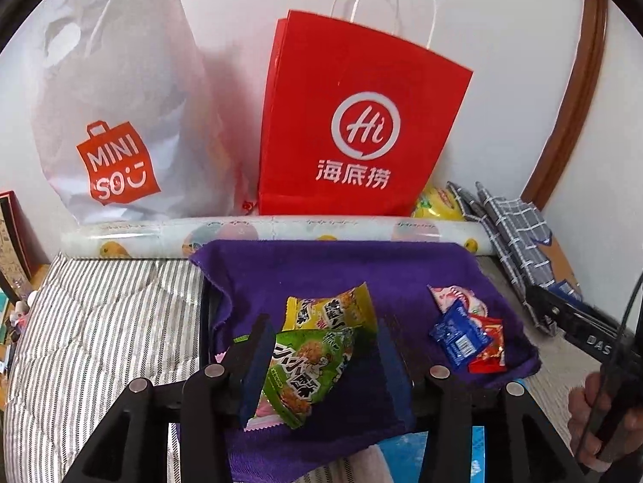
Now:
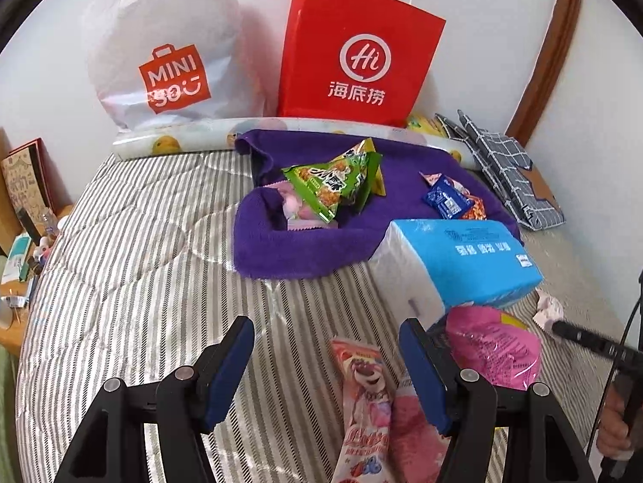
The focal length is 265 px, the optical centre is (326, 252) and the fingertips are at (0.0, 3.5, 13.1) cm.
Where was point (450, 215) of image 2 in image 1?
[461, 358]
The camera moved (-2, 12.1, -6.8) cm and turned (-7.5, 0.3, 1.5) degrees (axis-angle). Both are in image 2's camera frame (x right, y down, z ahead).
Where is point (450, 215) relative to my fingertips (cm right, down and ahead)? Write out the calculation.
Same point in image 1: (461, 358)
Lens distortion: too large to triangulate
Depth by eye ≈ 30.8 cm
Right of the camera ≈ 15.8 cm
Down from the camera ≈ -4.7 cm
Offset = (right, down, depth) - fingertips = (15.8, -4.7, 30.8) - (0.0, 3.5, 13.1) = (15.8, -8.2, 17.7) cm
Between the fingers? no
